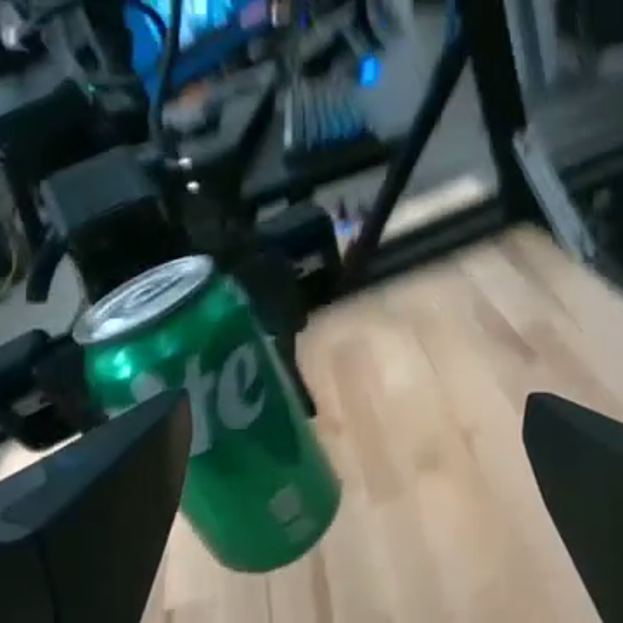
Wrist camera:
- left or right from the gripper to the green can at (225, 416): left
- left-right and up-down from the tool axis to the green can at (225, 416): left 3.8 cm, down 4.2 cm
